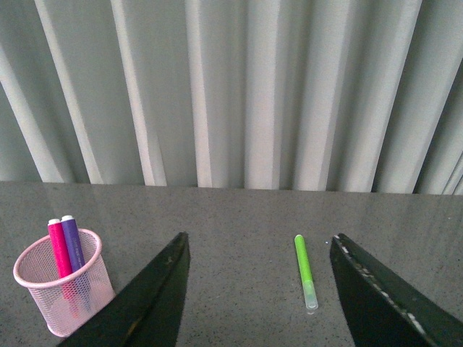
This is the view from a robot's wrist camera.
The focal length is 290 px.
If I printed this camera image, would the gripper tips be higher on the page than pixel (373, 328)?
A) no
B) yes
B) yes

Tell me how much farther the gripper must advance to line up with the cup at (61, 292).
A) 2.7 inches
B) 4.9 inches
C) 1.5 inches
B) 4.9 inches

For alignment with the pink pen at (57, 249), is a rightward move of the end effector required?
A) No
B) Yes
A) No

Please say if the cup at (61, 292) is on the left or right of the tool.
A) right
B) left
B) left

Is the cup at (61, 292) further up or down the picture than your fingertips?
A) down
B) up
A) down

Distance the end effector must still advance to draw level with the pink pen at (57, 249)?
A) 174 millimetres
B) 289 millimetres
A) 174 millimetres

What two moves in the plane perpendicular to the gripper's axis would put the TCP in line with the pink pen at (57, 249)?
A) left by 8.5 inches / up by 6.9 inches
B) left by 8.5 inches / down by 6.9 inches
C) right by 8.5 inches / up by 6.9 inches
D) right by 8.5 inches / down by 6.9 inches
B) left by 8.5 inches / down by 6.9 inches

